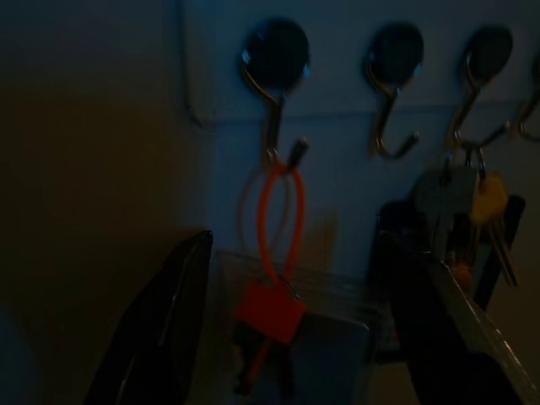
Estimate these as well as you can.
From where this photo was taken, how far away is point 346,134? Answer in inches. 4.3
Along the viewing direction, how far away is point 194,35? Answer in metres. 0.083
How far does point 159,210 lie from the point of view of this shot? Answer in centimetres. 10.1
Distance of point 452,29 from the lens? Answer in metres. 0.103
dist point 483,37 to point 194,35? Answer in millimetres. 90
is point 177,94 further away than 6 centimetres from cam yes
